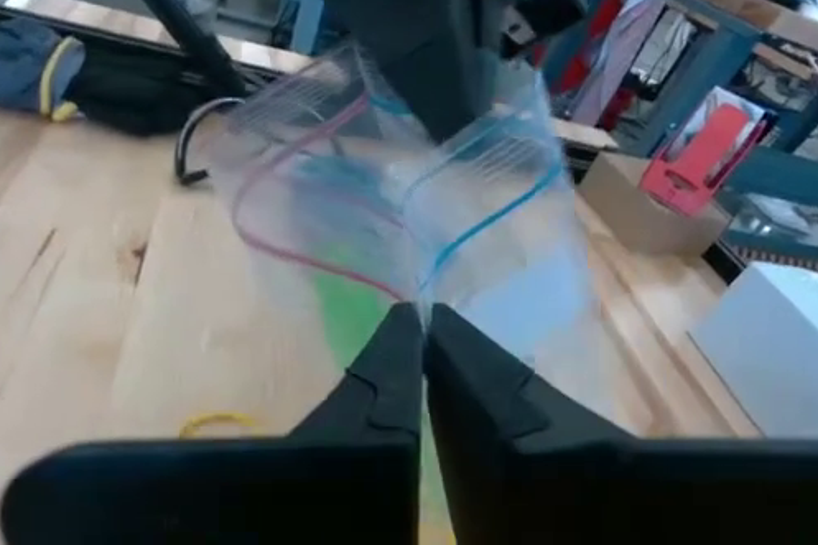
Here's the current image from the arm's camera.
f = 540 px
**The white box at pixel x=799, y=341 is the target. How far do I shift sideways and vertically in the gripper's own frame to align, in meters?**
right by 0.274m, down by 0.130m

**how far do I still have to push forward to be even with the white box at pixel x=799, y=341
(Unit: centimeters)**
21.8cm

